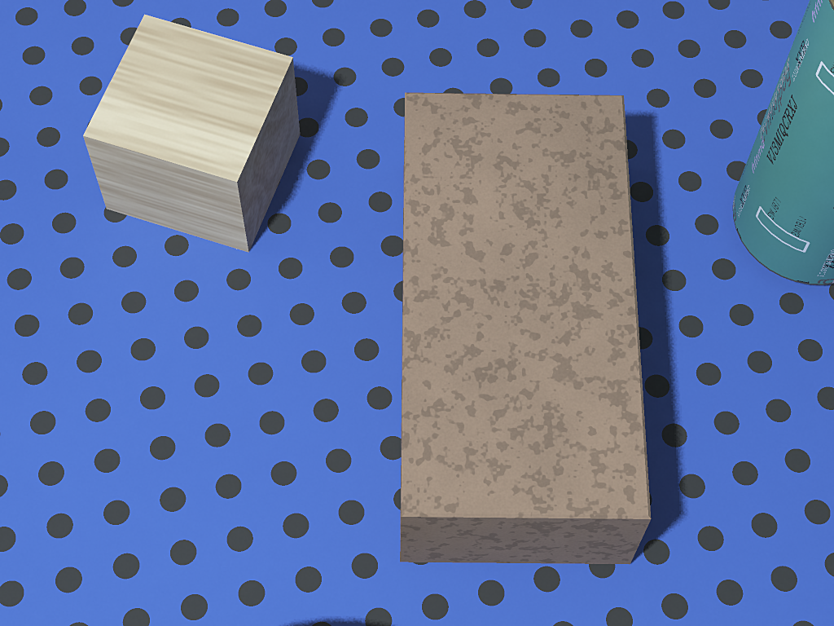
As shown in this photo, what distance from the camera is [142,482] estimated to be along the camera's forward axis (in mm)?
493

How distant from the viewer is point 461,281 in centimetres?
47.6

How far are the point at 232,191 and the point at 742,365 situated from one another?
0.573ft

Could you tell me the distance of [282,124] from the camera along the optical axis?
522mm

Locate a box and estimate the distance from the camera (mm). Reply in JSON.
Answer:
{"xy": [520, 332], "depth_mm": 469}

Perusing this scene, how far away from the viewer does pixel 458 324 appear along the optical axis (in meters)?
0.47

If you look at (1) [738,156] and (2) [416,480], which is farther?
(1) [738,156]

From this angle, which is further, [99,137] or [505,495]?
[99,137]

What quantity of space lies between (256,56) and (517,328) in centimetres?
12.6

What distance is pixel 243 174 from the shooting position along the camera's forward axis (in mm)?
493

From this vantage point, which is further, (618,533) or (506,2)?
(506,2)

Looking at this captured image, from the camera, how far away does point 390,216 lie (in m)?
0.54

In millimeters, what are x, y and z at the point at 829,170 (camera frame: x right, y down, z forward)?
(122, -42, 465)

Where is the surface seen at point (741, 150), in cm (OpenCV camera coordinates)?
(11.4, -5.7, 55.1)

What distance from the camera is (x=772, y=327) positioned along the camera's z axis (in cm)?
52.1

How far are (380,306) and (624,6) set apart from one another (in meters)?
0.15

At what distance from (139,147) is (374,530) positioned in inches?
5.52

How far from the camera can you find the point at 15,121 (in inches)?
21.70
